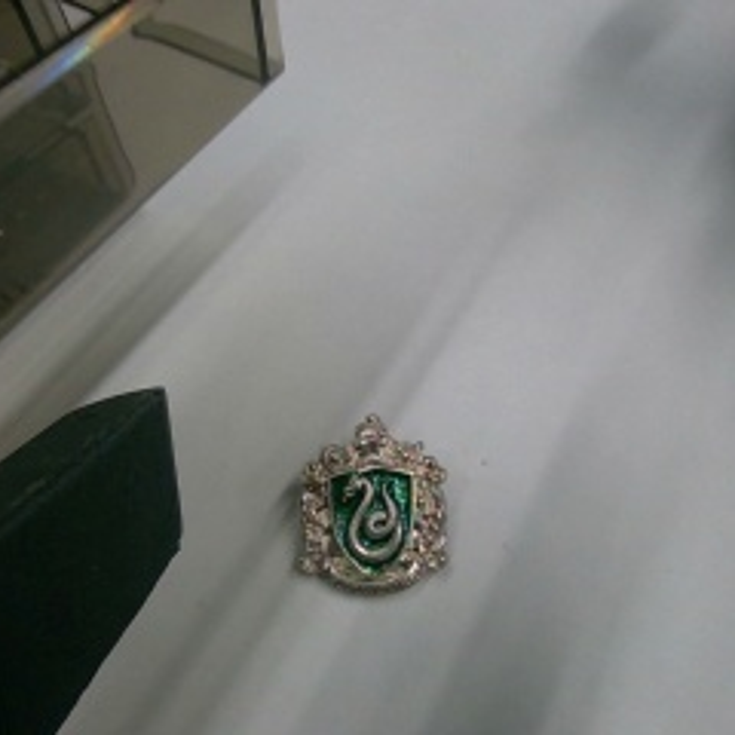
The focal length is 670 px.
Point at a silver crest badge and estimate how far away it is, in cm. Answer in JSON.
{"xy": [372, 497], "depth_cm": 15.1}
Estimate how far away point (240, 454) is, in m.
0.166
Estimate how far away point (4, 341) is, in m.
0.177
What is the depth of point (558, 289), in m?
0.202
